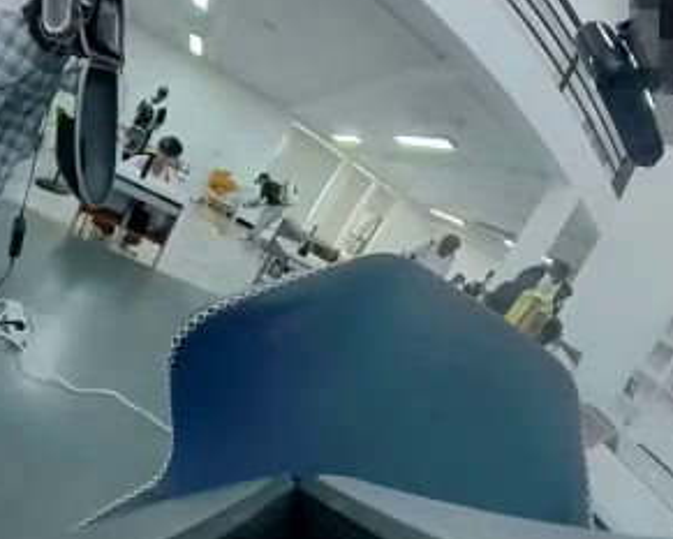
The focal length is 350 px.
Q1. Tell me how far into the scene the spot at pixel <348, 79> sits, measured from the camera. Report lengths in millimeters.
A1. 4247 millimeters

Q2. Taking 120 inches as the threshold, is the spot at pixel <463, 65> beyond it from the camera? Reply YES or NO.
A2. NO

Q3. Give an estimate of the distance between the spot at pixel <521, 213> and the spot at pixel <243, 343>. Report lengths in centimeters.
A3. 574.2 centimeters

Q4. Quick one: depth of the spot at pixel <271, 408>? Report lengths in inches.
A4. 12.4 inches

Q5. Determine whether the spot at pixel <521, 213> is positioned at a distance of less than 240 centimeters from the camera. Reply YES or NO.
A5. NO

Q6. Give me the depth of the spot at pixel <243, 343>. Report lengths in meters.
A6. 0.313 meters

